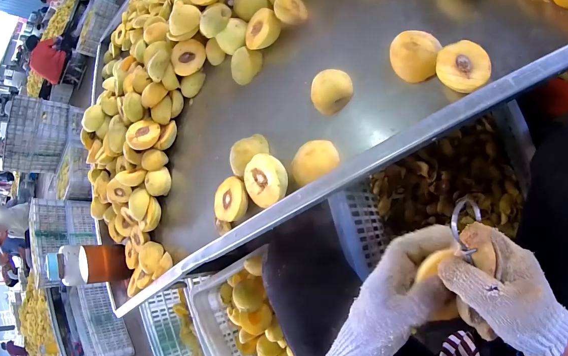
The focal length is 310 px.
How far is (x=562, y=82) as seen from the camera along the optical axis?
35.4cm

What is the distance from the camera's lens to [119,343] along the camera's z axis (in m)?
1.54

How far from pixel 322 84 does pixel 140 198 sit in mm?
457

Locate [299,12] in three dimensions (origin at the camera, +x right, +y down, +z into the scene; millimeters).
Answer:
(13, -264, 450)

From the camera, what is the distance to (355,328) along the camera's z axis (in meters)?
0.24

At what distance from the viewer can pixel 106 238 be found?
0.78m

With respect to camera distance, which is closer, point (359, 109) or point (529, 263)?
point (529, 263)

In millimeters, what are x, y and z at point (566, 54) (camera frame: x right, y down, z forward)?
(272, -136, 196)

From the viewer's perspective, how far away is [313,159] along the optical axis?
0.39 meters

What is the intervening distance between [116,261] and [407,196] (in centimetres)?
77.7

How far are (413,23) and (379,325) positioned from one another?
0.36 metres

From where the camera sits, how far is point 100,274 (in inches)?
27.76

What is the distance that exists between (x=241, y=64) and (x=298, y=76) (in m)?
0.11

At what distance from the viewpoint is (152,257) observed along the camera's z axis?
60.7 cm

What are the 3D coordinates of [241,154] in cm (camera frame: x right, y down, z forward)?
(-6.3, -3.4, 45.0)

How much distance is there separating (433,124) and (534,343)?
0.22m

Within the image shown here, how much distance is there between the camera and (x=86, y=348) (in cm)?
157.5

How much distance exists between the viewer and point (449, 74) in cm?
28.4

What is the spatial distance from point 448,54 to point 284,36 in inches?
11.40
